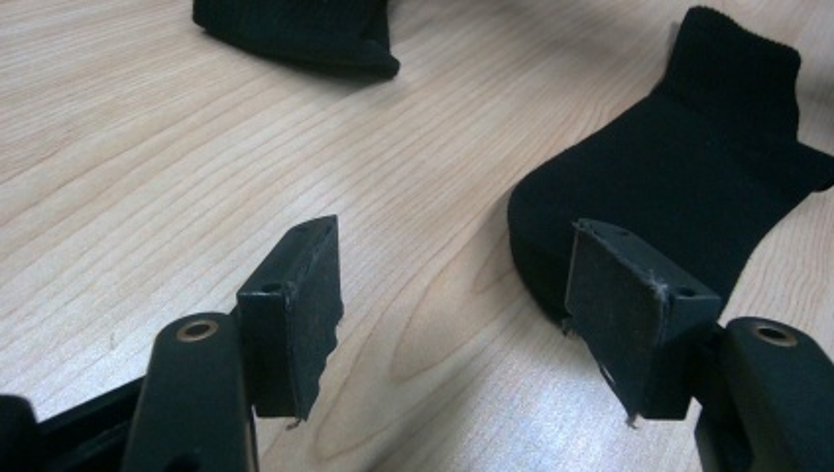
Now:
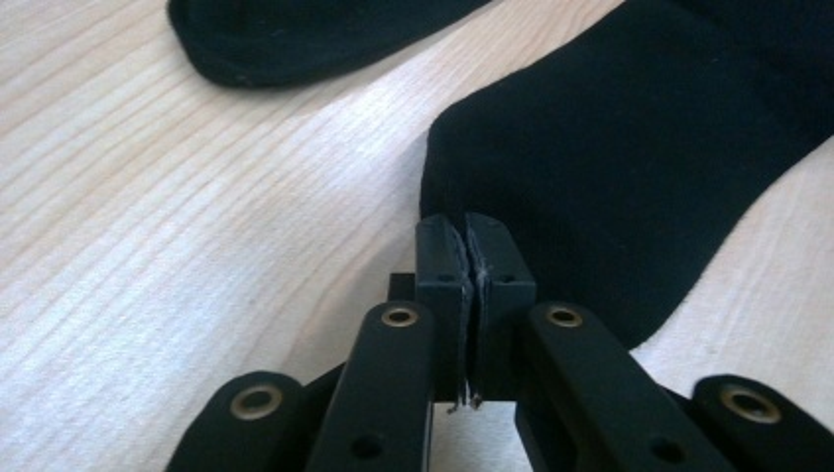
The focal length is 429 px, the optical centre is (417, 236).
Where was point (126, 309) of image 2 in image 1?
hidden
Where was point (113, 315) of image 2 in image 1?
hidden
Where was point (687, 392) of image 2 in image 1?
hidden
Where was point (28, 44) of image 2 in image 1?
[198, 93]
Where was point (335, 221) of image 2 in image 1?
[433, 235]
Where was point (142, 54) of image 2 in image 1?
[281, 105]
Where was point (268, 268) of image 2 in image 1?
[385, 265]
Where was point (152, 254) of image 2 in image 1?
hidden
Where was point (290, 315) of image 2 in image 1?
[404, 301]
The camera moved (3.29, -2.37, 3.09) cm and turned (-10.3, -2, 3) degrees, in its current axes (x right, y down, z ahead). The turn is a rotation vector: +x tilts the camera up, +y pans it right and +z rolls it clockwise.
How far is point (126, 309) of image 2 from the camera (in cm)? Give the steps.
Match in image 1: hidden, so can't triangulate
Estimated depth ~ 10.2 cm
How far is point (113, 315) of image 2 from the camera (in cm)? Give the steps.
Match in image 1: hidden, so can't triangulate
Estimated depth ~ 10.1 cm
